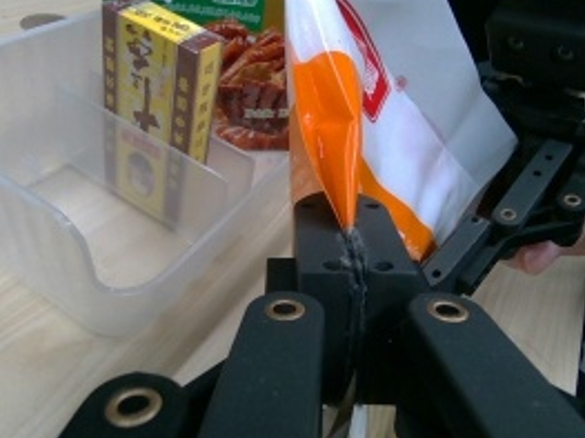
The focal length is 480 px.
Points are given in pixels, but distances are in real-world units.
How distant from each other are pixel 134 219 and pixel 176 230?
0.028 m

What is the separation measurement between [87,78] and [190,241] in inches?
4.88

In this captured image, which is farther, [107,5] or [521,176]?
[107,5]

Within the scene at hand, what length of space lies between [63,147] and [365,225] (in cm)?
27.8

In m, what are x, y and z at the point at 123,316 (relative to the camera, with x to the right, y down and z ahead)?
(-0.079, 0.046, 0.227)

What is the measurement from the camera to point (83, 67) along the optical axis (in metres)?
0.301

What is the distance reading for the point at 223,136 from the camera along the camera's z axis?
0.364m

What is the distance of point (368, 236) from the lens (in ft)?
0.307

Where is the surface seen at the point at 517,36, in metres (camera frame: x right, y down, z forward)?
(0.098, -0.080, 0.207)

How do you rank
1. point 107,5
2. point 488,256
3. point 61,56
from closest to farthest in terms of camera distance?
point 488,256 < point 107,5 < point 61,56

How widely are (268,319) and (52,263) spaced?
0.554 feet

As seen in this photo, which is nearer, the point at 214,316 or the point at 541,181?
the point at 541,181

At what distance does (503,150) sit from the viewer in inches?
8.15

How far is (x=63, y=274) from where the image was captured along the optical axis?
20.7cm

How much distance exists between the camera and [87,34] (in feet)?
0.952

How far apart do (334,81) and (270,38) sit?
247 mm

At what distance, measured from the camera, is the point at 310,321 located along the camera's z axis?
0.227 ft

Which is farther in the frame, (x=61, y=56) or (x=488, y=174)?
(x=61, y=56)

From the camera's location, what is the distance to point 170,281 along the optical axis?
0.771 feet

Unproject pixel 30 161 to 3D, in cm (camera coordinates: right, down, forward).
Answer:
(-16.5, -3.6, 30.1)

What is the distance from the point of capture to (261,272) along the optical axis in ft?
0.984

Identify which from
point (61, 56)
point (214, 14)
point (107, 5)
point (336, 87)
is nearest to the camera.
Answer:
point (336, 87)

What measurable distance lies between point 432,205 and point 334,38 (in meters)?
0.097
